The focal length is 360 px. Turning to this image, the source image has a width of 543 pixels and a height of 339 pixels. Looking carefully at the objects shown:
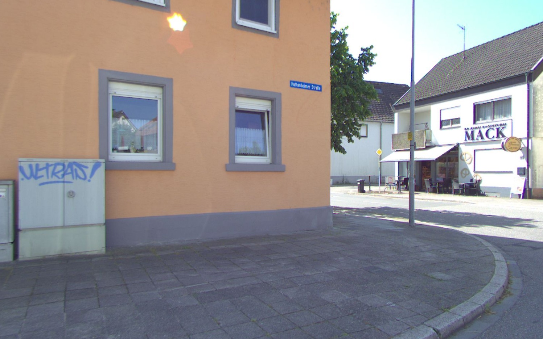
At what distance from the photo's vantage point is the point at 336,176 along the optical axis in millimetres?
38660

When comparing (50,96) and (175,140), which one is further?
(175,140)

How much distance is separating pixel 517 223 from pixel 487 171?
1229 cm

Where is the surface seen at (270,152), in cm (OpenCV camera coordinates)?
(-2, -36, 803)

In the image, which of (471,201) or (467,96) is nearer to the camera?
(471,201)

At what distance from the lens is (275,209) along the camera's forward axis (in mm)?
7800

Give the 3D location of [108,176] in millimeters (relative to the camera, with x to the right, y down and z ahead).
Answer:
(-2798, 125, 6146)

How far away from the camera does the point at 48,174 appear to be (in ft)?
17.4

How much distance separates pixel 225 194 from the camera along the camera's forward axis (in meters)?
7.24

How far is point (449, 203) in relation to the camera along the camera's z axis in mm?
17201

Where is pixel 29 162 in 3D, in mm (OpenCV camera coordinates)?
(-3506, -101, 5172)

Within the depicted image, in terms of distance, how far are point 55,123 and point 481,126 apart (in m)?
22.6

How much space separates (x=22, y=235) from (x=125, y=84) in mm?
2888

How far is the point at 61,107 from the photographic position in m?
5.79

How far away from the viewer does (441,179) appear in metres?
24.9

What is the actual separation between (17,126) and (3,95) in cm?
47

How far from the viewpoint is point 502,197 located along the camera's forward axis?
18.9 m

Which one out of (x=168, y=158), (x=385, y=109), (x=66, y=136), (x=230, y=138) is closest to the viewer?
(x=66, y=136)

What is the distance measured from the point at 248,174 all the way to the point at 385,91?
41.7 meters

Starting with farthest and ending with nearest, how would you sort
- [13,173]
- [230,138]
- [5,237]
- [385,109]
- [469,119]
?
[385,109], [469,119], [230,138], [13,173], [5,237]

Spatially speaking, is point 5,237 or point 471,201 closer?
point 5,237

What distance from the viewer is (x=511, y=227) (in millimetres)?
9899

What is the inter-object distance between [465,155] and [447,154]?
59.4 inches
